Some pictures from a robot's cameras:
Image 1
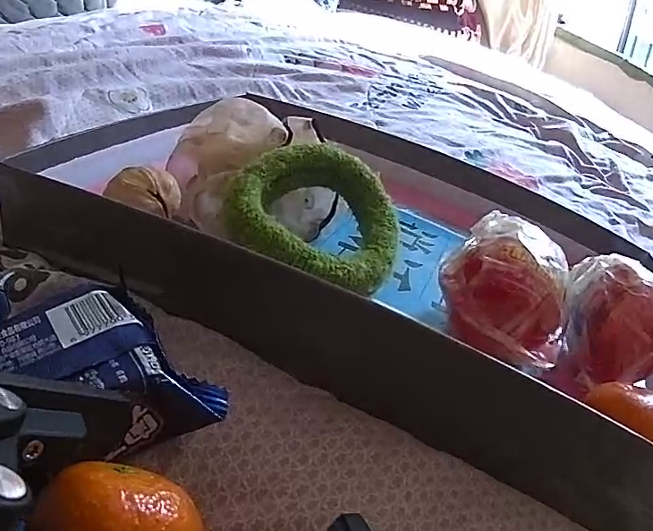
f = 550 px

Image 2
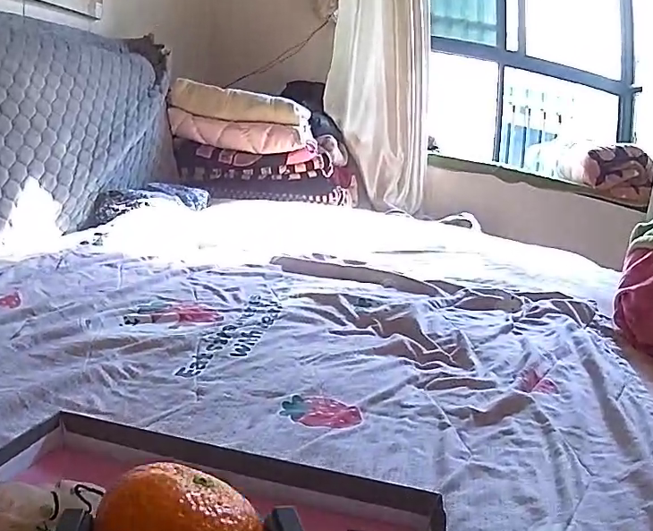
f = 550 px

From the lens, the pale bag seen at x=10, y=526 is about 0.236 m away.
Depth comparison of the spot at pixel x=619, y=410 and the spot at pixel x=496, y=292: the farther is the spot at pixel x=496, y=292.
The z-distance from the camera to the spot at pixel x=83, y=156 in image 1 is 0.256 m.
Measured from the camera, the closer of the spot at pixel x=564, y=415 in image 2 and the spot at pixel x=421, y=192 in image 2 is the spot at pixel x=564, y=415 in image 2.
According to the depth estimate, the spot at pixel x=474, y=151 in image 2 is 3.442 m from the camera.
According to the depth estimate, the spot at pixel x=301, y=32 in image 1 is 0.812 m from the camera.
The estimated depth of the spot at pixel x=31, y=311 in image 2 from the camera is 0.633 m.
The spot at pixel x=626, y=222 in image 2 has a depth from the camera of 2.727 m.
